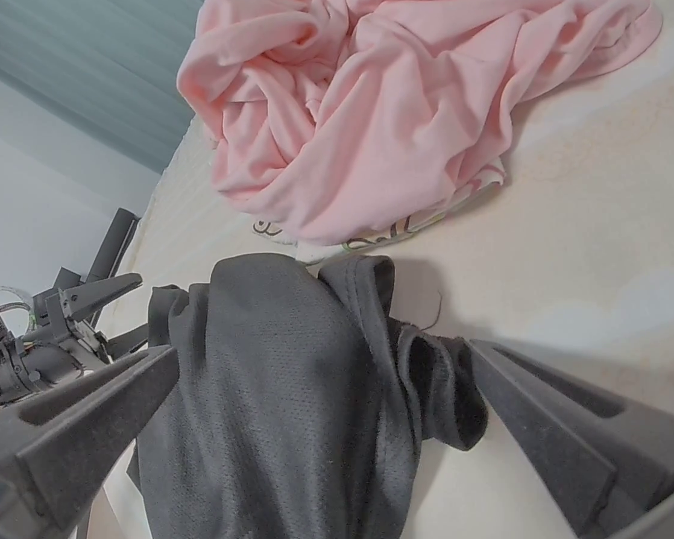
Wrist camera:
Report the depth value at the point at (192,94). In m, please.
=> 0.137m
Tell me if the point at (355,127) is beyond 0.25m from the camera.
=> no
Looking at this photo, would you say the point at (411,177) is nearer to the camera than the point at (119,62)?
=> yes
